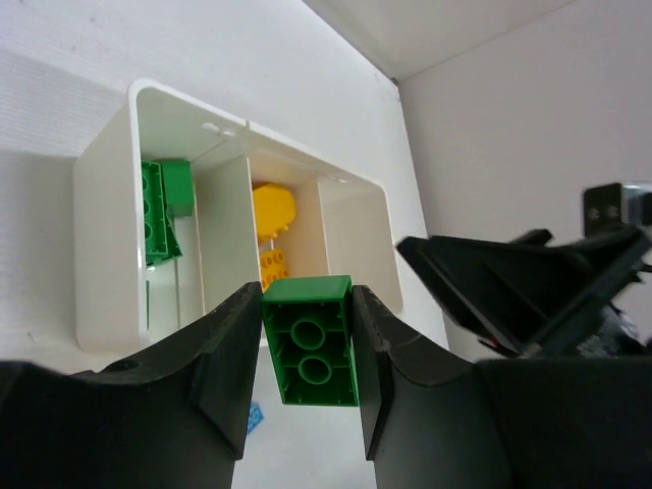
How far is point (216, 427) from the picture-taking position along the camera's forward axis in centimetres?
8.2

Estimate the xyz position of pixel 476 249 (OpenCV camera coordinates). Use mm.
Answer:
(85, -1, 229)

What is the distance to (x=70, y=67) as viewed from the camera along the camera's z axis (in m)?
0.262

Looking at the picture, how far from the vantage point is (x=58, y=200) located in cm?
23.9

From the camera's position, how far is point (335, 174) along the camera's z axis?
35.7 centimetres

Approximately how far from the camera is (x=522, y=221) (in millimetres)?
727

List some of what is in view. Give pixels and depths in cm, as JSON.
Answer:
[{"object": "green brick", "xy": [311, 341], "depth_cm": 14.2}]

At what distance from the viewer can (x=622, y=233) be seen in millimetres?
222

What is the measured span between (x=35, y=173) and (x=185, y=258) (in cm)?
10.7

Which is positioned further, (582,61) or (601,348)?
(582,61)

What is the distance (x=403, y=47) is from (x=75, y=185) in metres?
0.678

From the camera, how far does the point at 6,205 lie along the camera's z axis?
21.7 centimetres

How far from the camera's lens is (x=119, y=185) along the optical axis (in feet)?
0.638

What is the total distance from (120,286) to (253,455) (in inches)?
7.98

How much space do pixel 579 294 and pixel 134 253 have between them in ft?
0.752

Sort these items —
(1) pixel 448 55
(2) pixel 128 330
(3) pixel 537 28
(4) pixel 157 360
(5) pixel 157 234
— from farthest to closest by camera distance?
1. (1) pixel 448 55
2. (3) pixel 537 28
3. (5) pixel 157 234
4. (2) pixel 128 330
5. (4) pixel 157 360

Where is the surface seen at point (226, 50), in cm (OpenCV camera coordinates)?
(-10.2, -20.0, 39.6)

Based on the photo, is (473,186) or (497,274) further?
(473,186)
